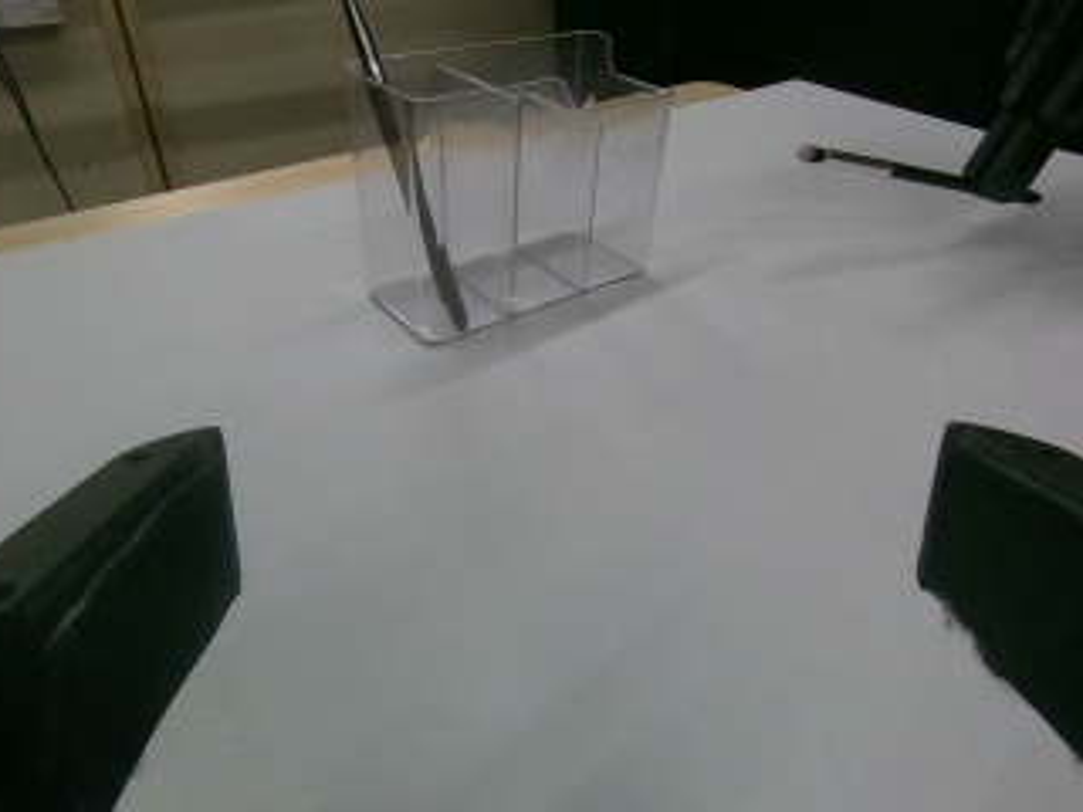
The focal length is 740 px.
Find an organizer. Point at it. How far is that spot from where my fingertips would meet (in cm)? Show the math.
Where the fingertips would meet: pixel (568, 454), depth ~ 11.4 cm
Organizer: pixel (526, 150), depth ~ 28.0 cm
Ahead = object depth - fingertip depth = 28.0 - 11.4 = 16.6 cm
Right of the fingertips ~ -0.2 cm
Down from the fingertips ~ -10.5 cm
Distance = sqrt(ahead**2 + right**2 + down**2) = sqrt(16.6**2 + (-0.2)**2 + (-10.5)**2) = 19.6 cm
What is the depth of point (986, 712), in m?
0.18
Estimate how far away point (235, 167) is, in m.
1.50
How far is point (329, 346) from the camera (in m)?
0.31
